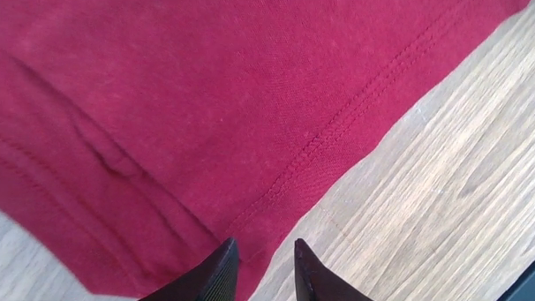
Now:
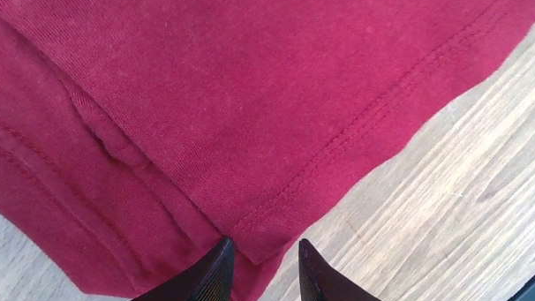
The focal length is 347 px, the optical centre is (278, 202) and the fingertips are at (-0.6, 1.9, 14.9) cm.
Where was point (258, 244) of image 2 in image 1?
[247, 244]
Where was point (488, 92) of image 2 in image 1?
[455, 93]
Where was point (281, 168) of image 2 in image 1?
[263, 171]
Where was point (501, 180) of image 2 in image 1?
[479, 175]
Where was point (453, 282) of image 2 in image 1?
[444, 276]
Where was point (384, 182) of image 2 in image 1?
[364, 181]
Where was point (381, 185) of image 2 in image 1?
[361, 185]
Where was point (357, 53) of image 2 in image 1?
[324, 65]
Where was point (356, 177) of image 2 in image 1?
[334, 177]
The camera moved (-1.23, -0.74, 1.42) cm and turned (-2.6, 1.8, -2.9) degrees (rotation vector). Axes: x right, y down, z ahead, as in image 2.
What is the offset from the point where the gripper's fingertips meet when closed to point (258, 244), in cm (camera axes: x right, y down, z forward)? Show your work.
In image 1: (247, 244)
Lens distortion: small
Without the rotation = (247, 244) rotated by (2.6, -1.8, 2.9) degrees = (234, 226)
Shift in x = 234 - 258 = -24 px
Pixels from centre = 234 - 278 = -44 px
Depth = (focal length * move right - pixels from centre * move ahead) / shift = (347 * (-1.23) - (-44) * 1.42) / (-24) = (-426.81 - (-62.48)) / (-24) = -364.33 / (-24) = 15.2 cm
Right of the camera = (x - centre x) * depth / focal length = (258 - 278) * 15.2 / 347 = -0.9 cm
Down from the camera = (y - centre y) * depth / focal length = (244 - 202) * 15.2 / 347 = 1.8 cm
Offset = (right, down, depth) - fingertips = (-0.9, 1.8, 15.2) - (-0.6, 1.9, 14.9) = (-0.3, -0.1, 0.3) cm
Is that point where the fingertips would close? yes
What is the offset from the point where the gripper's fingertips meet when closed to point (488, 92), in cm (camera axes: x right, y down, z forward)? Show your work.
In image 1: (455, 93)
Lens distortion: small
Without the rotation = (455, 93) rotated by (2.6, -1.8, 2.9) degrees = (450, 86)
Shift in x = 450 - 488 = -38 px
Pixels from centre = 450 - 278 = 172 px
Depth = (focal length * move right - pixels from centre * move ahead) / shift = (347 * (-1.23) - 172 * 1.42) / (-38) = (-426.81 - 244.24) / (-38) = -671.05 / (-38) = 17.7 cm
Right of the camera ~ 10.9 cm
Down from the camera ~ -5.7 cm
Offset = (right, down, depth) - fingertips = (10.9, -5.7, 17.7) - (-0.6, 1.9, 14.9) = (11.5, -7.6, 2.8) cm
Is that point where the fingertips would close? no
